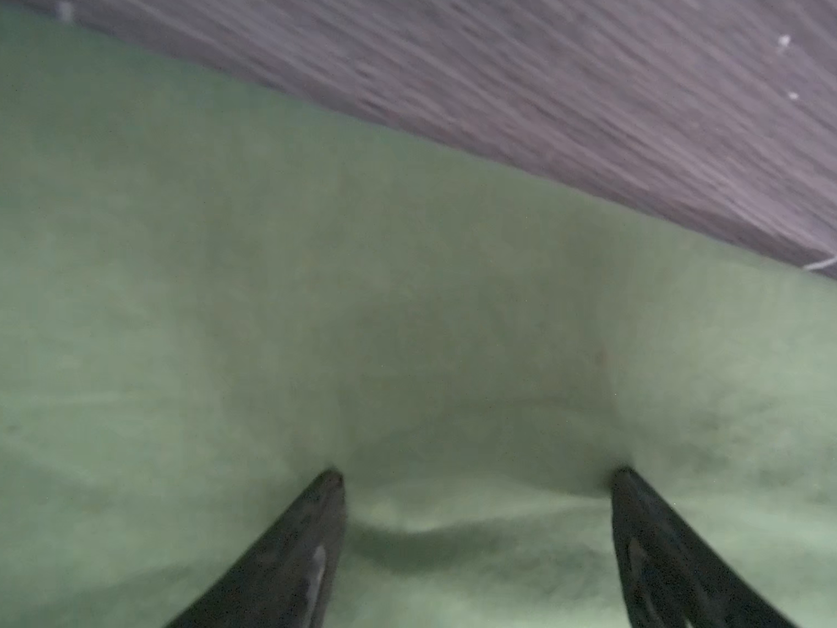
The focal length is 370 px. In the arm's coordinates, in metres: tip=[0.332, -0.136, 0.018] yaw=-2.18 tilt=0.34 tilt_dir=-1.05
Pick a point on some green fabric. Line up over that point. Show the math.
Green fabric: at (246, 289)
Spot straight below the gripper: (463, 484)
Gap right in the picture: about -0.050 m
Gap up in the picture: about 0.051 m
Picture right, in the arm's axes = (cos(yaw), sin(yaw)) = (cos(-2.18), sin(-2.18)) = (-0.572, -0.820)
Picture up, in the arm's axes = (-sin(yaw), cos(yaw)) = (0.820, -0.572)
Move = gap right * picture right + gap up * picture up = -0.050 * (-0.572, -0.820) + 0.051 * (0.820, -0.572) = (0.070, 0.012) m
New position = tip + move = (0.332, -0.136) + (0.070, 0.012) = (0.402, -0.124) m
Distance to move = sqrt(0.070^2 + 0.012^2) = 0.071 m
Lined up before moving (within 0.02 m)? 0.071 >= 0.02, so no
